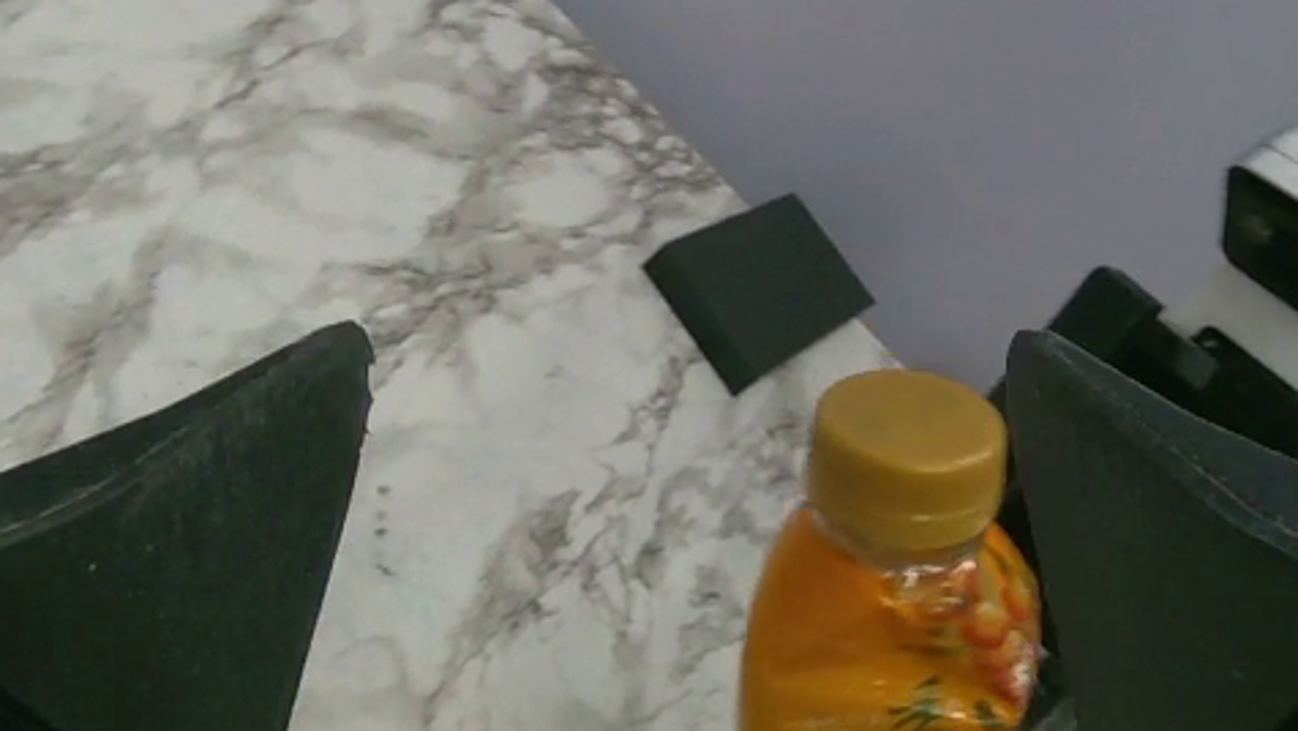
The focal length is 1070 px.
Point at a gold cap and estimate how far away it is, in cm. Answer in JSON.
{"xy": [903, 475], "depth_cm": 20.5}
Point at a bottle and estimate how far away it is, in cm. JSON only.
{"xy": [893, 647], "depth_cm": 21.7}
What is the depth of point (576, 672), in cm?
47.3
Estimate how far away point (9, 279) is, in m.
0.42
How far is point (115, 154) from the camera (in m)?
0.48
